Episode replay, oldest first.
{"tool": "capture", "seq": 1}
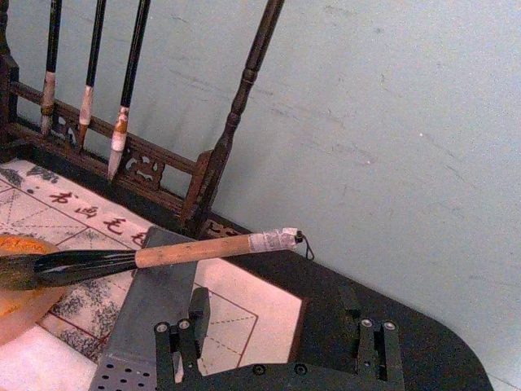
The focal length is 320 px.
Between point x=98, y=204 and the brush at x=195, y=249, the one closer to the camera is the brush at x=195, y=249.
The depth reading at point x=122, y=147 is 31 cm.
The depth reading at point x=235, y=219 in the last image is 46 cm.
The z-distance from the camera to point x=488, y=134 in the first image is 34 cm.
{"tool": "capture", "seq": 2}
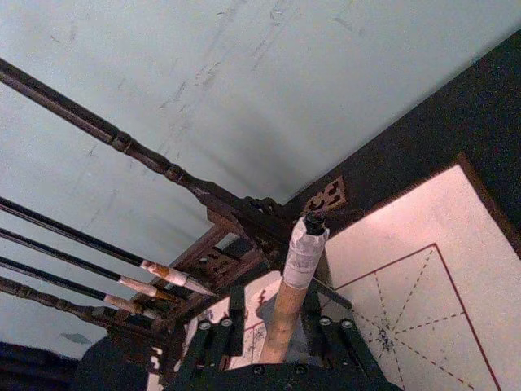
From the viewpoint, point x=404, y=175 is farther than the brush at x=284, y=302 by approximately 13 cm.
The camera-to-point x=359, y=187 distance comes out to 32 cm.
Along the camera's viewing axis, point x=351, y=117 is 32 cm out.
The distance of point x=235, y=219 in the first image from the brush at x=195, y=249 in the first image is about 24 cm.
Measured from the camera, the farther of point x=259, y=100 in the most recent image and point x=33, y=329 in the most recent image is point x=33, y=329 in the most recent image.
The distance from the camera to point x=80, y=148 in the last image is 36 cm.
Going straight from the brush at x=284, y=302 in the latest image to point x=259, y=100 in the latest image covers 22 cm.
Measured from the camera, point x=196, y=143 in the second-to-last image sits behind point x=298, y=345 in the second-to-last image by 14 cm.
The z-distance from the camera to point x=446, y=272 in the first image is 41 cm.
